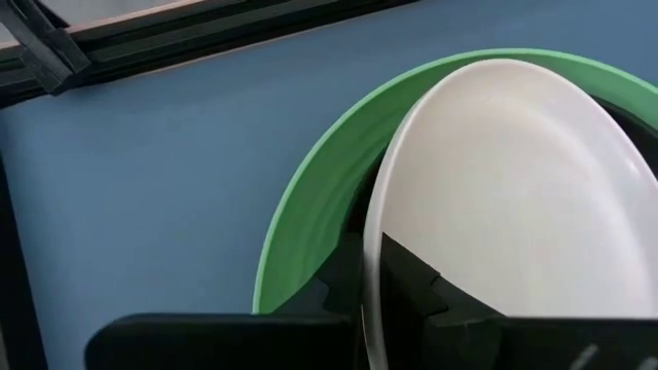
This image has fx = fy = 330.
Prompt: Estimate depth: pixel (x=311, y=258). Report lengths in millimetres. Number only.
Response: 171

Prompt: Depth to pixel (x=311, y=41), please. Report lengths in millimetres. Number only.
Response: 207

Prompt: How far from the camera would you say pixel (x=332, y=305) is (millimetres)? Number only.
Response: 61

Prompt: What's the distance to pixel (x=113, y=111) from the camera position (millimetres)? Number only.
Response: 199

Prompt: the depth at pixel (x=212, y=262) (millimetres)? Number only.
Response: 190

